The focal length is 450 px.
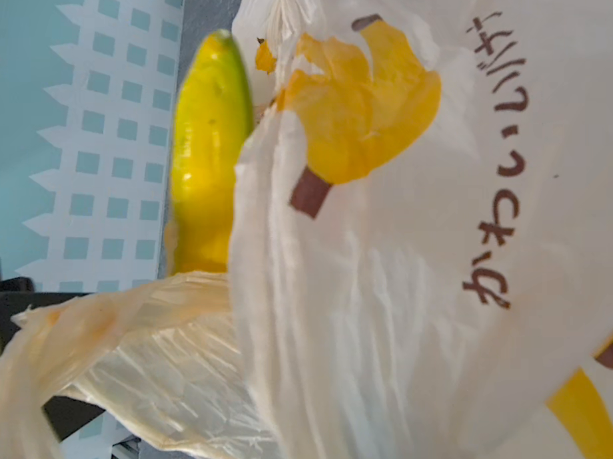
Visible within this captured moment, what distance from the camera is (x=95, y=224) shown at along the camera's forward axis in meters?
0.754

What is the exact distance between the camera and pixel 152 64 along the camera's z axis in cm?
79.6

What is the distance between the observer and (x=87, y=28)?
730mm

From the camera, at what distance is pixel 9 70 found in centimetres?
67.2

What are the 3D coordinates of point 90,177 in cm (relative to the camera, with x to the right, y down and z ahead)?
(-32.2, -8.0, 74.5)

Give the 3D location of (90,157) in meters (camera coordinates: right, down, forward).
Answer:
(-0.323, -0.110, 0.744)

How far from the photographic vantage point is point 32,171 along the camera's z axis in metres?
0.697

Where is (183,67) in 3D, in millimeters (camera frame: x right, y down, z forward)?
(-190, -244, 726)

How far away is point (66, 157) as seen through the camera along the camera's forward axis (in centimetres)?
72.3

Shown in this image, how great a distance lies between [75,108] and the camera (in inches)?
28.62

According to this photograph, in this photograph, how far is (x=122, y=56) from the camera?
766 millimetres

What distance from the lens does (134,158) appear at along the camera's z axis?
2.578 feet
